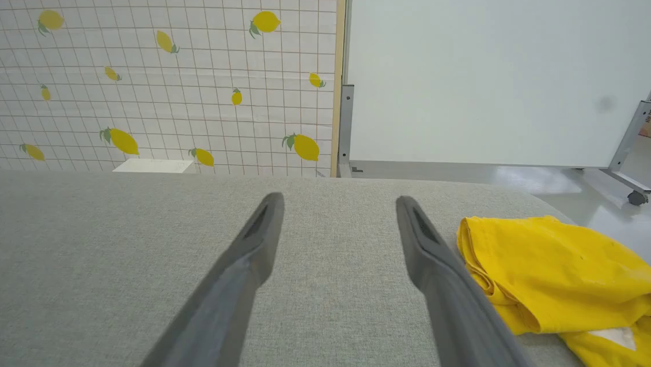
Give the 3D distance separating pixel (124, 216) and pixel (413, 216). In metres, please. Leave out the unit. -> 0.337
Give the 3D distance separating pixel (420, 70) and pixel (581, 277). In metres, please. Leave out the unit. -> 0.852
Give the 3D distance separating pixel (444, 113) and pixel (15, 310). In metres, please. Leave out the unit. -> 1.094
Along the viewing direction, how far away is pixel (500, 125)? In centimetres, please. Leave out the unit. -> 103.3
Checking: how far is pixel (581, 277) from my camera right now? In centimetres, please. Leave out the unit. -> 21.0
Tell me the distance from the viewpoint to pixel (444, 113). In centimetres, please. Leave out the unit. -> 100.4
